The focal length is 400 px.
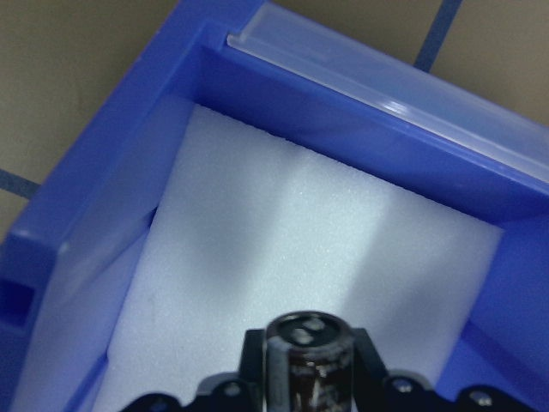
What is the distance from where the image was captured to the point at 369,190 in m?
0.222

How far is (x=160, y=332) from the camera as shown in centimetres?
22.3

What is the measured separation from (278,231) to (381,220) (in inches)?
2.30

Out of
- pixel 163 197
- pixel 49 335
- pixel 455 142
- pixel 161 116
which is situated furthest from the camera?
pixel 163 197

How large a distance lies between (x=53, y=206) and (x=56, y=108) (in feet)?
0.402

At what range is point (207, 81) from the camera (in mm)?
183

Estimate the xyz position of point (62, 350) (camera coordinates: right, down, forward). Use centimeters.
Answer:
(-7.9, 5.4, 14.4)

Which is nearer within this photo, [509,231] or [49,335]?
[49,335]

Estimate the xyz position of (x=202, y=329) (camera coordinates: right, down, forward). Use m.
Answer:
(-0.044, 0.071, 0.225)

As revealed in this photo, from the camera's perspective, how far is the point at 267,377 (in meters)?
0.126

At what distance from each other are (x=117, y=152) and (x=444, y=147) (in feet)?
0.436

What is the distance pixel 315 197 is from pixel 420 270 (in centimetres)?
7.6

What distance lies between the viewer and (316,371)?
119 millimetres

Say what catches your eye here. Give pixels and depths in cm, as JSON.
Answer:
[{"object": "capacitor", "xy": [309, 365], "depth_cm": 11.9}, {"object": "blue bin", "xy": [129, 172], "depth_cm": 14.2}]

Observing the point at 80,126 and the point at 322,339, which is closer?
the point at 322,339

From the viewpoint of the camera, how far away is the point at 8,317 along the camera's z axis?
11.1 cm

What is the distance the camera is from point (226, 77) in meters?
0.175

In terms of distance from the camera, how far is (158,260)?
21.7cm
